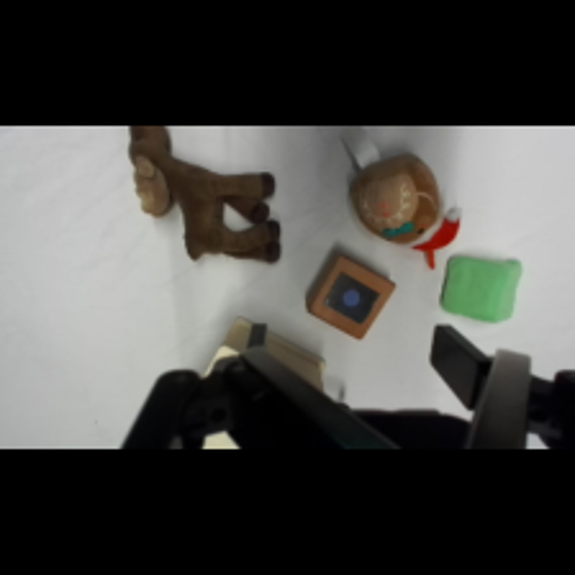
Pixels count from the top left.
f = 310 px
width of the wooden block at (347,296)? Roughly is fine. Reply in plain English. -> The wooden block at (347,296) measures 91 millimeters across.
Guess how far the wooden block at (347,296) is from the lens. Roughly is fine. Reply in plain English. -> The distance from the camera to the wooden block at (347,296) comes out to 415 millimeters.
